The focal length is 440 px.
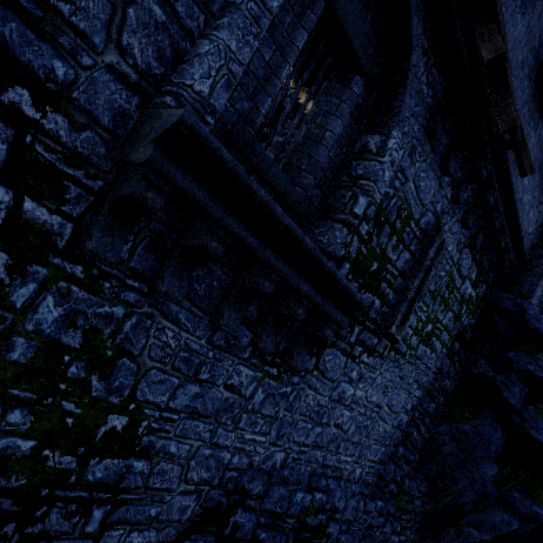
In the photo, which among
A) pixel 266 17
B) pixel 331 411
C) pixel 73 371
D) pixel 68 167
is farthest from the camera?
pixel 331 411

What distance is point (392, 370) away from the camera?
9594 mm

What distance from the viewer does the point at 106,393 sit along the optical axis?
4239 mm

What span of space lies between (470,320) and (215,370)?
30.7ft

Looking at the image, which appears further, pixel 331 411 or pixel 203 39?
pixel 331 411

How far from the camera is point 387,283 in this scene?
27.2 ft

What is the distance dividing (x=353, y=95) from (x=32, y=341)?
211 inches

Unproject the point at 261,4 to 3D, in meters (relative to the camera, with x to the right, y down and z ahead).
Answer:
(-0.12, -2.45, 4.23)

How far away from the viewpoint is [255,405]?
625cm

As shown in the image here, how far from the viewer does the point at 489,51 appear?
5.47 metres

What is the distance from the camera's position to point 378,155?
6.76 meters

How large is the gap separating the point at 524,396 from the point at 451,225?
766 centimetres

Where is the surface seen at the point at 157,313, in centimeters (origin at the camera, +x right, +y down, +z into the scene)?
(-120, 45, 448)

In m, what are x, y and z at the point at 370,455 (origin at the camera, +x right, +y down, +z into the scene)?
(2.16, 4.16, 10.09)

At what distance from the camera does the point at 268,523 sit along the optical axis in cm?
682

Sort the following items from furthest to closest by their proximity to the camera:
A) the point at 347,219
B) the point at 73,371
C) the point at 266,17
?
the point at 347,219 > the point at 266,17 > the point at 73,371

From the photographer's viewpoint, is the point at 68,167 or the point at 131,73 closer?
the point at 68,167

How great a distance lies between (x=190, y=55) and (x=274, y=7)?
103 cm

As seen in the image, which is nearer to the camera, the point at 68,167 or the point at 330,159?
the point at 68,167

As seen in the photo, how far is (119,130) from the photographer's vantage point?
3.67 meters

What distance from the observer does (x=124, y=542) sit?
4985 mm

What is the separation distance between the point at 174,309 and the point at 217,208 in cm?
126

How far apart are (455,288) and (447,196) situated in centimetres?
280
